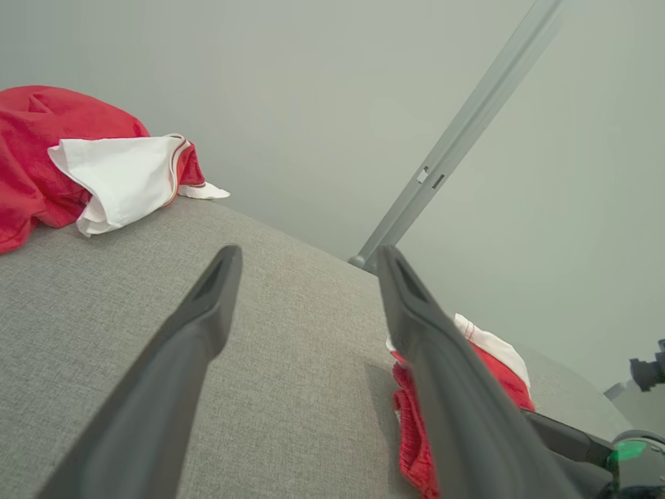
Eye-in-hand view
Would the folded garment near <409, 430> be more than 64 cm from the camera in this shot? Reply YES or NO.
NO
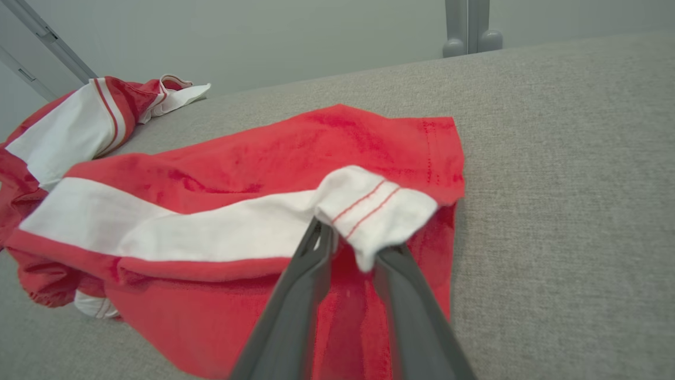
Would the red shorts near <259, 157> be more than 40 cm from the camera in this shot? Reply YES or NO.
NO
